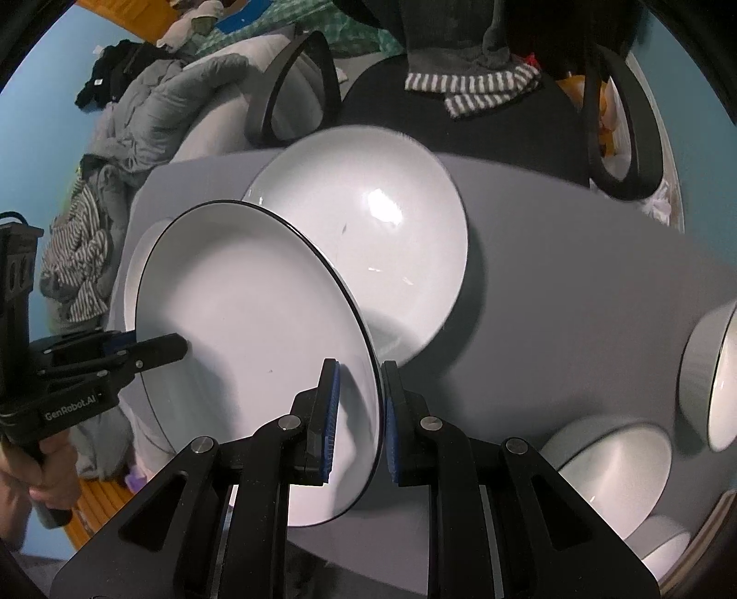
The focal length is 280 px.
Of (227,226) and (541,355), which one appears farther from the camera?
(541,355)

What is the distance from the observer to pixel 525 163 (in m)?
0.35

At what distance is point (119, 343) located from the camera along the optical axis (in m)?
0.14

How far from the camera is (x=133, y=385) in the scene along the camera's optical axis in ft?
1.04

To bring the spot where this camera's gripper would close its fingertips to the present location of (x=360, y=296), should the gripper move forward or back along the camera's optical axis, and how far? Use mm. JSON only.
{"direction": "forward", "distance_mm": 59}

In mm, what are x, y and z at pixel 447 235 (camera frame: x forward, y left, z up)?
(146, -48, 35)

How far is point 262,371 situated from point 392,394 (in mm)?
77

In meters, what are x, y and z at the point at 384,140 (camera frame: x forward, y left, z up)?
(0.153, -0.016, 0.097)

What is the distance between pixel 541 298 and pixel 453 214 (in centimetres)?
8.1

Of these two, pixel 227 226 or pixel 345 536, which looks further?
pixel 345 536

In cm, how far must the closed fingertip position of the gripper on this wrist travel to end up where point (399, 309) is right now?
6.1

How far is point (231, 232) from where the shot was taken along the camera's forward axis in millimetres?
127

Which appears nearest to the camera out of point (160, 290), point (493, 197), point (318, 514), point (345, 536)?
point (318, 514)

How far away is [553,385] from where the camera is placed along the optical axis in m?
0.15

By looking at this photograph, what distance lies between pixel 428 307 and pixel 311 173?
0.406 feet

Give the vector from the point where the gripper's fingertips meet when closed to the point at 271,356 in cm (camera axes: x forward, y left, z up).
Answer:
(0.8, 4.5, 0.8)

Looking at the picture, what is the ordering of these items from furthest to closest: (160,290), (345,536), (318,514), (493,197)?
(345,536), (493,197), (160,290), (318,514)

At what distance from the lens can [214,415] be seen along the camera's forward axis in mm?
150

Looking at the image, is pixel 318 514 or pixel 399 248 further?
pixel 399 248

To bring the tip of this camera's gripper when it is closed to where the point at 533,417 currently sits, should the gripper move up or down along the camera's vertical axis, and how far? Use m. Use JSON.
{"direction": "down", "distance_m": 0.041}

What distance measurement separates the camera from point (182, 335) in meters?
0.15

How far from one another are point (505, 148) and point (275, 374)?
45.2 centimetres

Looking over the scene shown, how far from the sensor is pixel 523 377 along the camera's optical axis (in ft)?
0.51

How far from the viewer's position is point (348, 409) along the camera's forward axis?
119mm

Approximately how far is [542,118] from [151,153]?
1.06m

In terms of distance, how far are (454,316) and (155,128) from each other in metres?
0.98

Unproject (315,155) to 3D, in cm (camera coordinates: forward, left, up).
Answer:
(18.1, 3.0, 10.2)
